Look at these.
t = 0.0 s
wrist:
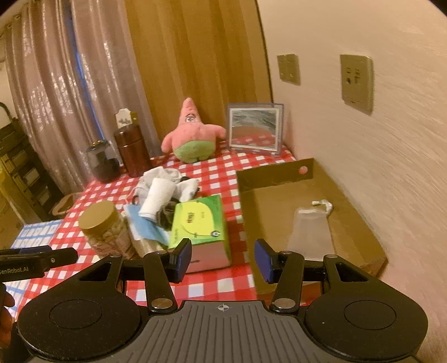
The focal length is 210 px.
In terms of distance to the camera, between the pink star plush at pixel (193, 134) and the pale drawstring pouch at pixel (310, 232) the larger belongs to the pink star plush.
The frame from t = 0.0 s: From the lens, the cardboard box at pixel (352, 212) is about 344 millimeters away.
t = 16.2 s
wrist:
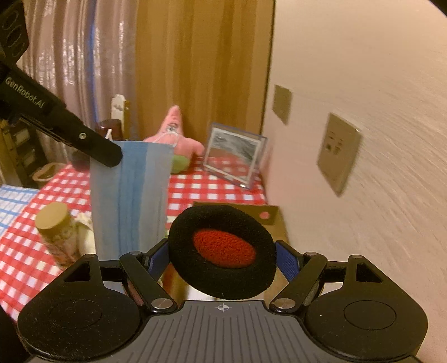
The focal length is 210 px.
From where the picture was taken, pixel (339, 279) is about 84 millimeters away.
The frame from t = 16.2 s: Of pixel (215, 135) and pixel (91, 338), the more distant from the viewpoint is pixel (215, 135).
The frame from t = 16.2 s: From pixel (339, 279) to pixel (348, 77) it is 241 millimeters.
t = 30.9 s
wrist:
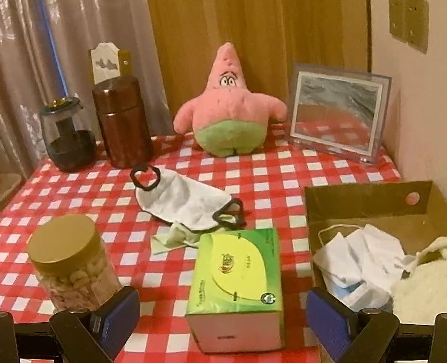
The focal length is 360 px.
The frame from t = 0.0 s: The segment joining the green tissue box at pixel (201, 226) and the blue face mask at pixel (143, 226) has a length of 134 millimeters.
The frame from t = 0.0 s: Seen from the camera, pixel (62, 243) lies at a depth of 509 millimeters.
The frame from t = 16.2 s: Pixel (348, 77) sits 198 millimeters from the camera.
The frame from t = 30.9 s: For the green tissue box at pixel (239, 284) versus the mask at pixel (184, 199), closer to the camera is the green tissue box.
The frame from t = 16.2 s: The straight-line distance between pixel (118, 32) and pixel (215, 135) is 1420 millimeters.
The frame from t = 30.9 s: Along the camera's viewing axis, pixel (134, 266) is 534 millimeters out.
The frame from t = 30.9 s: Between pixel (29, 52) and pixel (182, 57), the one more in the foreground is pixel (182, 57).
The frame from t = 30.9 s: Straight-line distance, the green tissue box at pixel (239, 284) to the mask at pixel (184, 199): 296 millimeters.
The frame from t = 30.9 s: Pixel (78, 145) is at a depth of 812 millimeters.
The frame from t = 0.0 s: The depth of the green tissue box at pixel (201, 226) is 357 millimeters.
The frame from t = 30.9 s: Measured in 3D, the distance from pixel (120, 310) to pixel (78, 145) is 777 millimeters.
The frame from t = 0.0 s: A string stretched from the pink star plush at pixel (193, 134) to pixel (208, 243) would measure 476 millimeters.
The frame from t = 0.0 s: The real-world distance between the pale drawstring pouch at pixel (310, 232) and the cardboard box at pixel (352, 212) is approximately 92 millimeters.
